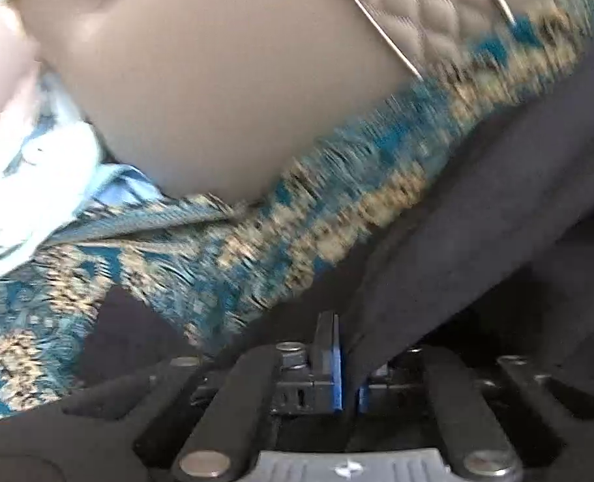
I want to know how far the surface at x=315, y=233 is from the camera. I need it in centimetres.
Roughly 32.8 centimetres.
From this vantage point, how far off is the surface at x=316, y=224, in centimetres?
Roughly 33.4 centimetres.
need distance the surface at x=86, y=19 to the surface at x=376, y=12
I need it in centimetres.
Roughly 31.0 centimetres.
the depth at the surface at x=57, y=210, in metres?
Roughly 0.451 metres.
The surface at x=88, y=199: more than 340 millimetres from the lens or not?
Yes.
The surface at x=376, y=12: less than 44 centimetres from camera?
Yes.
